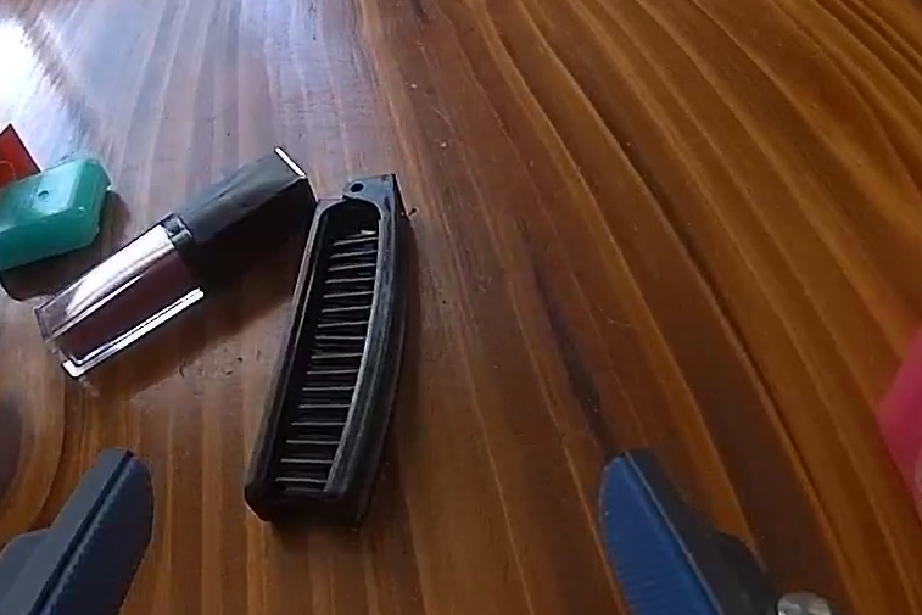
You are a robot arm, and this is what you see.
To push the lip gloss tube away from the black folding comb, should I put my hand on the right or left side of the lip gloss tube, as seen from the camera?
Answer:
right
Seen from the camera, does reaching the lip gloss tube from its right put the hand between the black folding comb and the lip gloss tube?
Answer:
yes
